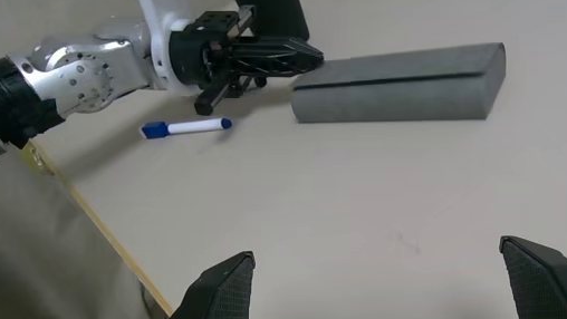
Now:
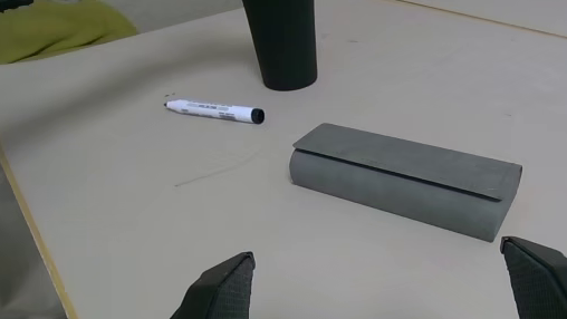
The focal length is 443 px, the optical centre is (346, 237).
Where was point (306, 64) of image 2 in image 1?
[298, 27]
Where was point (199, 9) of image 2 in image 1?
[199, 17]
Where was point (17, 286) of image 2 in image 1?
[102, 309]
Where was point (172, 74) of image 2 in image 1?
hidden
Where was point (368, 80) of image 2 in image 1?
[358, 24]
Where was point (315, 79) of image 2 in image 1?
[308, 37]
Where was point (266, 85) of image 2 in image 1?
hidden
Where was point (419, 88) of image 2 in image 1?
[407, 18]
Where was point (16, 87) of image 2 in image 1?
hidden
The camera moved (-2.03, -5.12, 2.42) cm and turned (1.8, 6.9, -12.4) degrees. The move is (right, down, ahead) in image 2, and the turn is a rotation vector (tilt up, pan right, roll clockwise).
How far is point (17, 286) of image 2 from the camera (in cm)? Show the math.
Match in image 1: (102, 309)
Lens distortion: too large to triangulate
Depth by eye ≈ 110.7 cm
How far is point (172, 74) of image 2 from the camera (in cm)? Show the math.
Match in image 1: hidden, so can't triangulate
Depth by eye ≈ 50.1 cm
